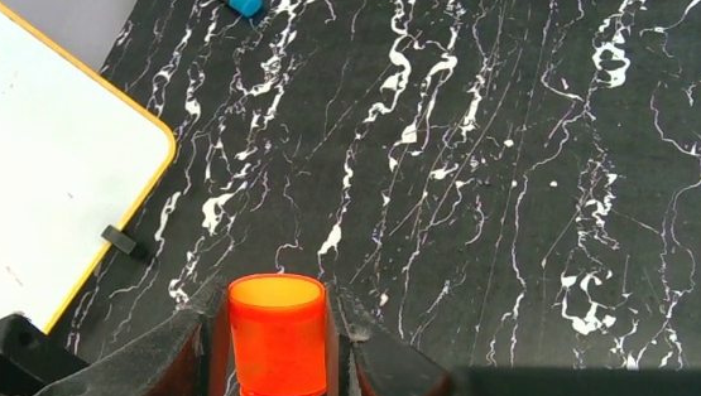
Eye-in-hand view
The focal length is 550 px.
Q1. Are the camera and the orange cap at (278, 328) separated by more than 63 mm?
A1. Yes.

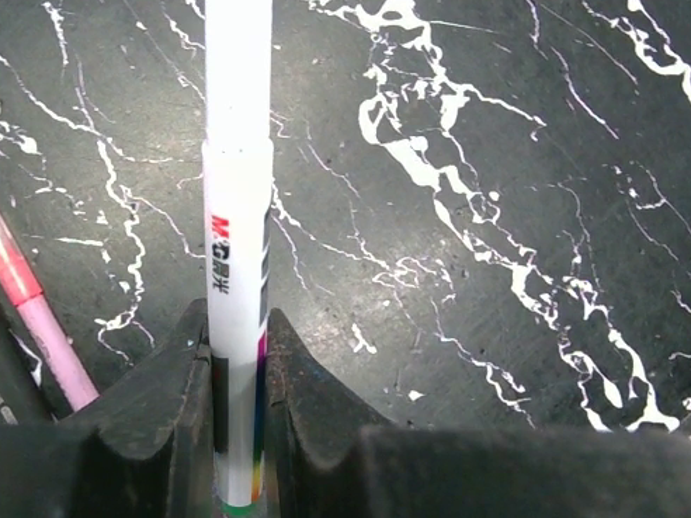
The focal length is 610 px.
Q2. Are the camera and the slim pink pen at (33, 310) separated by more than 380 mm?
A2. No.

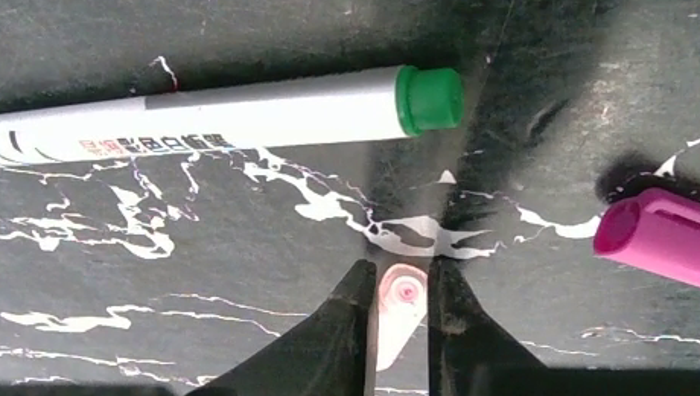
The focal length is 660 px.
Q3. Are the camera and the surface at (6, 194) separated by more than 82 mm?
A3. Yes.

